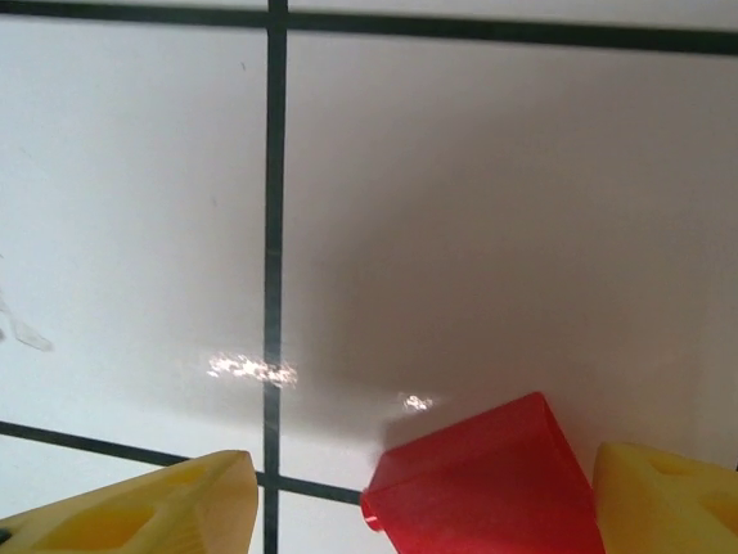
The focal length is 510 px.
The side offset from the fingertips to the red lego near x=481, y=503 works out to 11 mm to the right.
